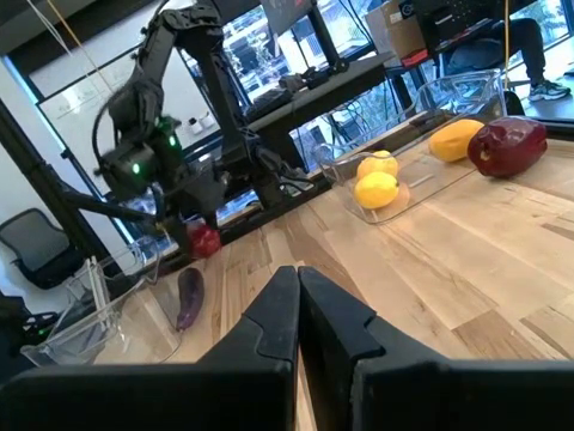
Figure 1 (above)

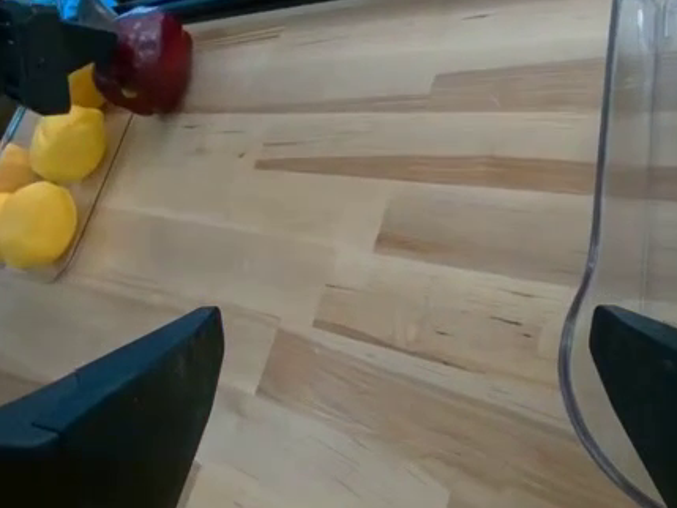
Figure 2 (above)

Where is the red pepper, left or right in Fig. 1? right
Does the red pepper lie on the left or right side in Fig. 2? left
